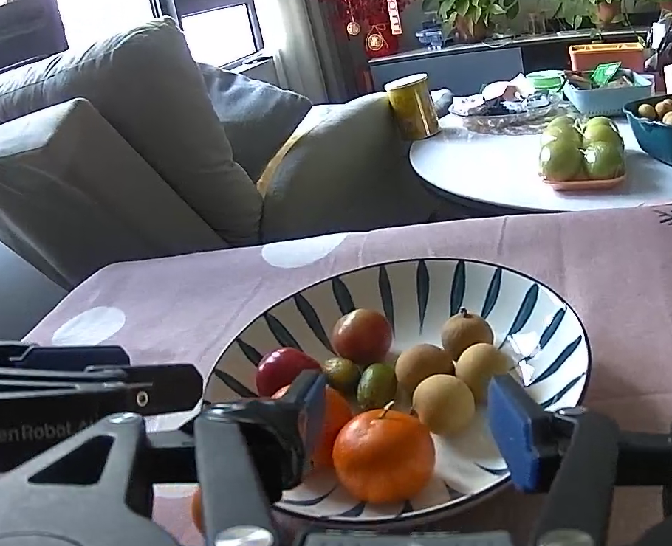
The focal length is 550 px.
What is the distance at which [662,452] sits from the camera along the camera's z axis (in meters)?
0.08

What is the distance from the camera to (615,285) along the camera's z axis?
0.29 m

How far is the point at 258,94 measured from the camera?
858 mm

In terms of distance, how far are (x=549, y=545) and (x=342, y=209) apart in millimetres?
885

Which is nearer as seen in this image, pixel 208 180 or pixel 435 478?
pixel 435 478

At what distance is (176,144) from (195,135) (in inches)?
1.14

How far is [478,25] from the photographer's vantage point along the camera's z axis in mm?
2094

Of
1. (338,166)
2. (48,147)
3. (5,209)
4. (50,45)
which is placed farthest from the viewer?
(50,45)

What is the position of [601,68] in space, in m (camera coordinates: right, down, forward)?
(0.552, -0.435, 1.003)

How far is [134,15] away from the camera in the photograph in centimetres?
164.3

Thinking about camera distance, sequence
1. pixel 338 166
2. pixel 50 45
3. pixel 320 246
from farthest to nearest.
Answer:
pixel 50 45, pixel 338 166, pixel 320 246

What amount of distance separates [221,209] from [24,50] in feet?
2.98

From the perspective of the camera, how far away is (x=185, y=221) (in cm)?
72.0

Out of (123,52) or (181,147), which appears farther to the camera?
(181,147)

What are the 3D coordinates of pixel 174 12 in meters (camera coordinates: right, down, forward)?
(-0.596, -0.907, 1.734)

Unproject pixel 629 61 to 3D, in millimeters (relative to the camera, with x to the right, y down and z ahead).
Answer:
(633, -466, 1013)

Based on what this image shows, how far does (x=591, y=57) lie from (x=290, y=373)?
3.674ft

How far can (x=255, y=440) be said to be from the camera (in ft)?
0.30

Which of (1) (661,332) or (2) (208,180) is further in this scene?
(2) (208,180)

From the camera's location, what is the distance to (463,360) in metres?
0.24

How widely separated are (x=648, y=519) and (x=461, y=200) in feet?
2.06

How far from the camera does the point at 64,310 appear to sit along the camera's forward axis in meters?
0.45
